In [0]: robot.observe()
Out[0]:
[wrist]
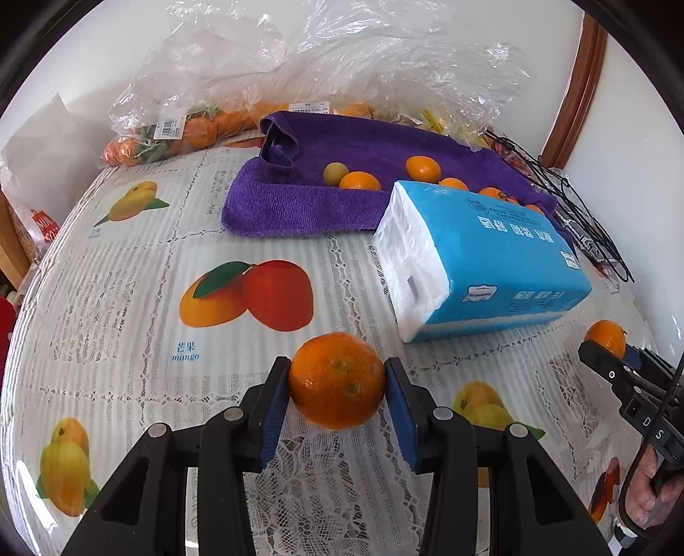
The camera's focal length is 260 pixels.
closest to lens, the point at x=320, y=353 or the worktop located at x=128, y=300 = point at x=320, y=353
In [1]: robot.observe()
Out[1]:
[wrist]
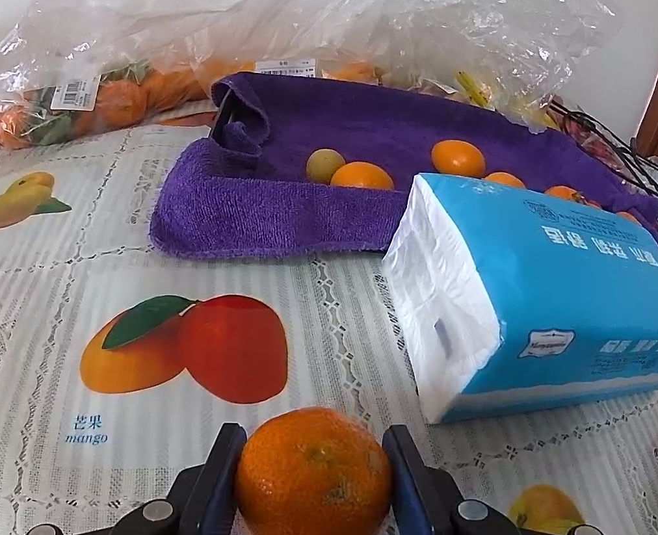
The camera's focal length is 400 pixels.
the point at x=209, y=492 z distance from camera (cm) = 7.4
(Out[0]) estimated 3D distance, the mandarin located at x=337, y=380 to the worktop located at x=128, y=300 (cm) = 14.5
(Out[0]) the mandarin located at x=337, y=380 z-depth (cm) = 9.3
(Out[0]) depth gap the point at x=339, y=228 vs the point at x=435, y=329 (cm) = 4.7
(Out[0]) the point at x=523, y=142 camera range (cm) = 46.4
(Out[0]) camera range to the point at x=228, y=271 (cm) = 15.7
